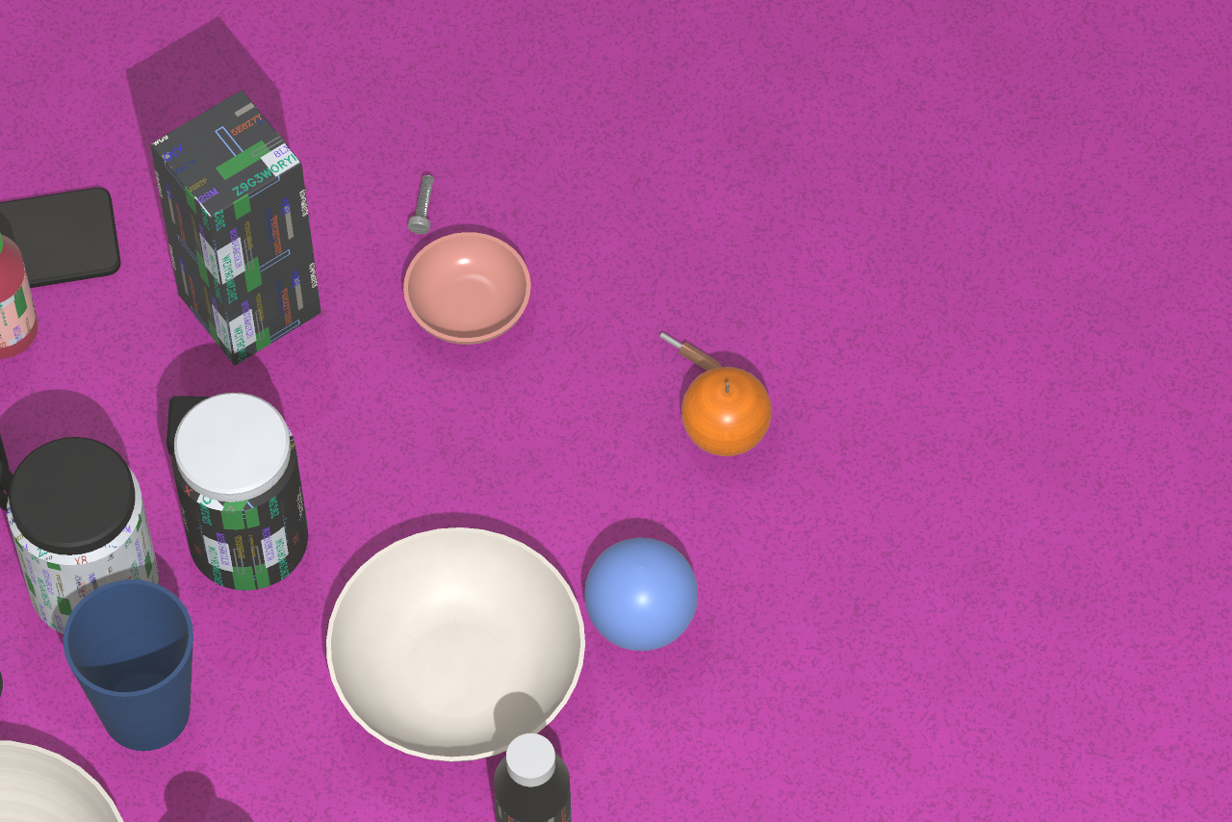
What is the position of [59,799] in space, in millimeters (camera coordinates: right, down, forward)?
(-352, 245, 2659)

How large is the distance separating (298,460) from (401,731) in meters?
0.219

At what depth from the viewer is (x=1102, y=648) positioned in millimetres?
2741

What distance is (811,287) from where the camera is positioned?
9.428ft

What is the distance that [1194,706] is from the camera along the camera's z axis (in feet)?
8.927

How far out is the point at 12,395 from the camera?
2836 millimetres

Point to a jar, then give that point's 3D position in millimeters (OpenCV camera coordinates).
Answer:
[77,525], at (-337, 71, 2638)

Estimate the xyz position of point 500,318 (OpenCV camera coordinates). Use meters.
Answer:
(-0.078, -0.063, 2.857)

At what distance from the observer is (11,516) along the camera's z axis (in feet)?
8.731

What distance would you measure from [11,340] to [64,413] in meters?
0.061

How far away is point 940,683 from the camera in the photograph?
2.729 metres

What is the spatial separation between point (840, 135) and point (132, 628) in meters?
0.621

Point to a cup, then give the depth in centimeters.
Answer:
(134,660), 271.7 centimeters

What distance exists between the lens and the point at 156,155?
2707mm

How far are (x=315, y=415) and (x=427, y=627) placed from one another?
179 mm

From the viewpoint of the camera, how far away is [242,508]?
8.724ft
